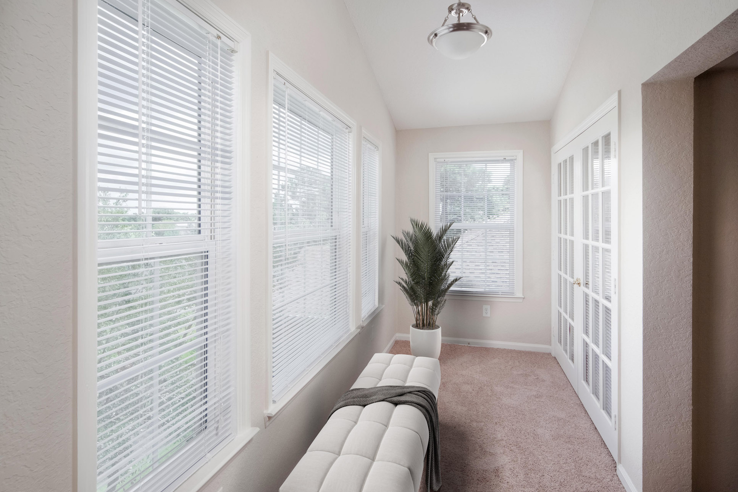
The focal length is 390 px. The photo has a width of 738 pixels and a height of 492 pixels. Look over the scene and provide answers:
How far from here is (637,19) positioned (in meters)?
1.89

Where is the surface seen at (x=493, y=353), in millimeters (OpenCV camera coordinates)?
(1276, 1102, 3989)

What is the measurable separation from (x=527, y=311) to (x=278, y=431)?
314 cm

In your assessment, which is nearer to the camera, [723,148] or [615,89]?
[723,148]

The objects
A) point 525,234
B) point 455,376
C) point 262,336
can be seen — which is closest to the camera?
point 262,336

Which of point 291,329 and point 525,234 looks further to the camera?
point 525,234

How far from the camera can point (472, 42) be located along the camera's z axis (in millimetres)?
2075

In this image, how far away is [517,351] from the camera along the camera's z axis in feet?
13.4

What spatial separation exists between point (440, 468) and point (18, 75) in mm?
2301

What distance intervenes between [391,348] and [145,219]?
3.39 meters

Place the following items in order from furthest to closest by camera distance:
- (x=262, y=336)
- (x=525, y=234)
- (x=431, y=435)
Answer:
(x=525, y=234), (x=431, y=435), (x=262, y=336)

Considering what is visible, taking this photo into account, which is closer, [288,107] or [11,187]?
[11,187]

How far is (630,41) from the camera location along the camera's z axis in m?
1.98

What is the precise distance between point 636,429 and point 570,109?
236 centimetres

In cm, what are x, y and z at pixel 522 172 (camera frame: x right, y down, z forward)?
(158, -76, 402)

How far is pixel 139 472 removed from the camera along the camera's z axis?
1.04 m

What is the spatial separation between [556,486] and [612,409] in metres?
0.55

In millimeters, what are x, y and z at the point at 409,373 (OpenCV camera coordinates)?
(242, 753, 2317)

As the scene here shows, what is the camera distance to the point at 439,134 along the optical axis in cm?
422

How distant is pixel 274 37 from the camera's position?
1.67 meters

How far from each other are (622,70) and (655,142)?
533mm

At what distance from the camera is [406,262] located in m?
3.53

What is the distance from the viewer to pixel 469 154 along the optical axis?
414cm
